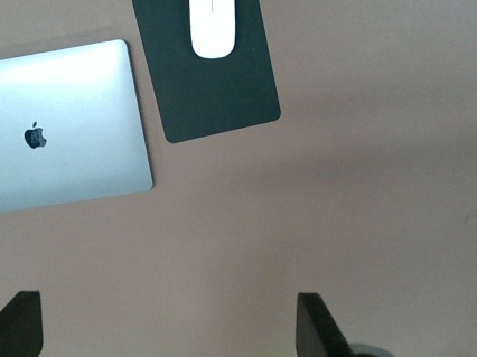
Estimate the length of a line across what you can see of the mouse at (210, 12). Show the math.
Physical size ≈ 5.8 cm
Endpoints: (189, 13), (234, 12)
Apparent size = √((234 − 189)² + (13 − 12)²) = 45 px
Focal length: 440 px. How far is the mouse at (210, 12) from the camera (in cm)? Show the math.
Distance from the camera = focal length × physical size ÷ apparent size = 440 × 5.8 ÷ 45 = 56.7 cm
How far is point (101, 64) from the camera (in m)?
0.59
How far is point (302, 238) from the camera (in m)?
0.65
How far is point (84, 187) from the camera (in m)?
0.62
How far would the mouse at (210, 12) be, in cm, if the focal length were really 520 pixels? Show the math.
Distance from the camera = focal length × physical size ÷ apparent size = 520 × 5.8 ÷ 45 = 67.0 cm
